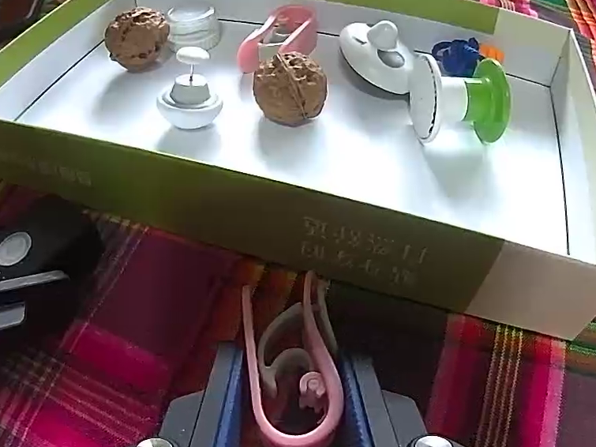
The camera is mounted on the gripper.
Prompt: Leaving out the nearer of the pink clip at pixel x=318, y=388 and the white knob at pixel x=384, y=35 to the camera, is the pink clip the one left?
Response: No

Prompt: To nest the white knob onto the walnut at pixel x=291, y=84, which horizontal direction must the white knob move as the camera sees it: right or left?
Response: Left

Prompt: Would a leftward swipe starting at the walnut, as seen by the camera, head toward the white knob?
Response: No

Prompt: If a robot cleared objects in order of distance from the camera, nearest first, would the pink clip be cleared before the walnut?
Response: Yes

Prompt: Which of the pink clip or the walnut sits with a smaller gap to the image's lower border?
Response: The pink clip

